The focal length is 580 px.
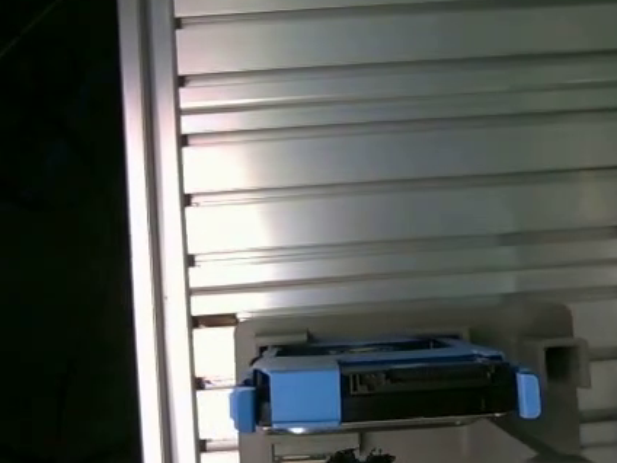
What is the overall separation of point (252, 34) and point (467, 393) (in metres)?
0.280

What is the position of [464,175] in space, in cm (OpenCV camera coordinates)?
(10.4, -3.7, 38.1)

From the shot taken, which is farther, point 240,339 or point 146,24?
point 146,24

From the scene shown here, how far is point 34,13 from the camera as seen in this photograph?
49.78 inches

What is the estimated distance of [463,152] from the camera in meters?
0.383

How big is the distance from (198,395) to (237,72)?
0.214m

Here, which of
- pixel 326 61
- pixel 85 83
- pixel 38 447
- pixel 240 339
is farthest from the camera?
pixel 85 83

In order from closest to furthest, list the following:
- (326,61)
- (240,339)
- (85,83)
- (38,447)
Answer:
(240,339) → (326,61) → (38,447) → (85,83)

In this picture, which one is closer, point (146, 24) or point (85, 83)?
point (146, 24)

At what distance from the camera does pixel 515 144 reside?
1.257ft

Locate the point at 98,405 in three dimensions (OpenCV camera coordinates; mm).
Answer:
(-431, 357, 1167)

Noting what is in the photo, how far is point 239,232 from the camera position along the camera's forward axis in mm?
378

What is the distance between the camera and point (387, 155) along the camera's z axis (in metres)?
0.383

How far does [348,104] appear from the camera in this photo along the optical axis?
0.387 metres

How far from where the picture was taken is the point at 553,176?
1.248 ft

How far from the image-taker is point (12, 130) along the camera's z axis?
1.232 metres

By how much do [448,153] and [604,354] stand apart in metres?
0.167

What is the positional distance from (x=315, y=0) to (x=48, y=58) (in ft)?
3.425

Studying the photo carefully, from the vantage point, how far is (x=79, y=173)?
4.010 feet

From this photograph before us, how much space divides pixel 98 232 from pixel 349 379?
3.584 feet

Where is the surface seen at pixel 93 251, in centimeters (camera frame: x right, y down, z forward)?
(-44.5, 4.2, 120.3)

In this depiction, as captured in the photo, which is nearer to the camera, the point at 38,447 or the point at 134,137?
the point at 134,137

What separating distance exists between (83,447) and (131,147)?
3.229 ft
